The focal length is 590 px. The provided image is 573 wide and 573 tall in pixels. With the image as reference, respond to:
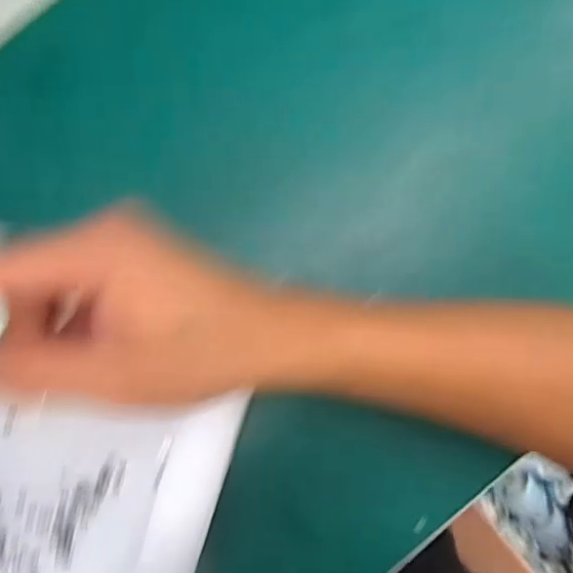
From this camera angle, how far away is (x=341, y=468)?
30.5 centimetres

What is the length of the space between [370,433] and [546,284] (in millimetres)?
329

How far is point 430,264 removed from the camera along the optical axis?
0.593 meters

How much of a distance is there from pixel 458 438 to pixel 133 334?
198 millimetres

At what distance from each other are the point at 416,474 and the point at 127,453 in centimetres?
15.4

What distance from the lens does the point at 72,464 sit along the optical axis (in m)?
0.284

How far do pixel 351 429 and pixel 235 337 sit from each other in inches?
4.84

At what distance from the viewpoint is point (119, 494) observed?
0.933 feet

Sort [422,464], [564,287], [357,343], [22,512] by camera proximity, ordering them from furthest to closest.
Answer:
[564,287] → [422,464] → [22,512] → [357,343]

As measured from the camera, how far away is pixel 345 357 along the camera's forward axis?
0.238m

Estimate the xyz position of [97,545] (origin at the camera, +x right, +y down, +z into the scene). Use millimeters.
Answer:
(-95, 132, 280)

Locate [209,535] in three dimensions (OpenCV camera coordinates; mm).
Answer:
(-41, 132, 293)

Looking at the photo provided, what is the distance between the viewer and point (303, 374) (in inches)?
9.16

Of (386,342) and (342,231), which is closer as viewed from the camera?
(386,342)

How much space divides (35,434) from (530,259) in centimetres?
46.4

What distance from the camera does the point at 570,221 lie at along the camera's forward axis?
0.542 metres

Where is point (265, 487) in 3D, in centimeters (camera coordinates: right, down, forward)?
(-1.1, 10.6, 29.2)

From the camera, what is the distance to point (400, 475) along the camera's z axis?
0.310 metres

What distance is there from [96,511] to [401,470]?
162 millimetres

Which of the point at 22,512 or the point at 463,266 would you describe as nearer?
the point at 22,512

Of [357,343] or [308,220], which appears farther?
[308,220]

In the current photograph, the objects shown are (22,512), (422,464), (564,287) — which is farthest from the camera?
(564,287)

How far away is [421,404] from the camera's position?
247 millimetres
